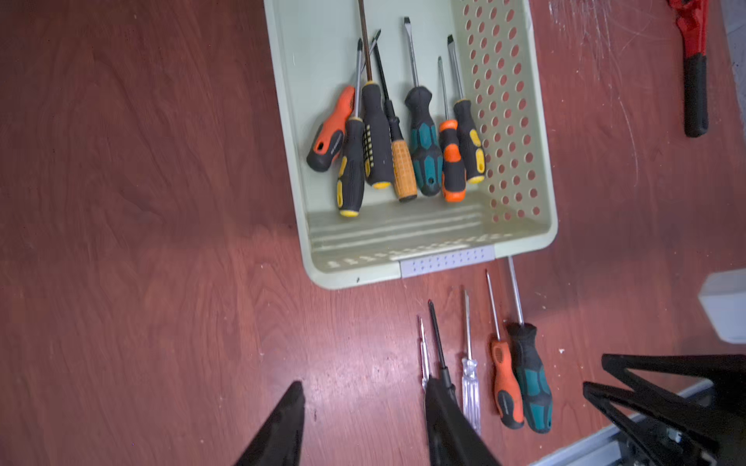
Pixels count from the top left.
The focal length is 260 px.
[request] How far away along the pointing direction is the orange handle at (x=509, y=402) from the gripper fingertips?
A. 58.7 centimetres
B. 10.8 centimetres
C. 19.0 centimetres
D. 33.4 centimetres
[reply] B
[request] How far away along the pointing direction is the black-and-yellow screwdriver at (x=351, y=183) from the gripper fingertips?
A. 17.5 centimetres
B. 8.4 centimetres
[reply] A
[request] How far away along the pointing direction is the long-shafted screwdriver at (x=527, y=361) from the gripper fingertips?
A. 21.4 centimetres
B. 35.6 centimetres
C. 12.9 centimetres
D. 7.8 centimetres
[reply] C
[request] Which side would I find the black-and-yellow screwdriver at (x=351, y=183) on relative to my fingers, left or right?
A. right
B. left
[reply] B
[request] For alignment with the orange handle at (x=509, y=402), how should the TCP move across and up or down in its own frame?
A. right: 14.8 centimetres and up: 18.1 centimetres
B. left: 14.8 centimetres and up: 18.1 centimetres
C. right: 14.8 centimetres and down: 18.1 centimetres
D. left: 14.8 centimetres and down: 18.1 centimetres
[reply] C
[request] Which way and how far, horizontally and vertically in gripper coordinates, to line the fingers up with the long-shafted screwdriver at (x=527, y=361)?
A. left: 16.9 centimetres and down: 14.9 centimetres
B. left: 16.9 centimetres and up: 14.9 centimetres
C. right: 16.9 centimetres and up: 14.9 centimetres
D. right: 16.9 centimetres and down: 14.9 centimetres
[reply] D
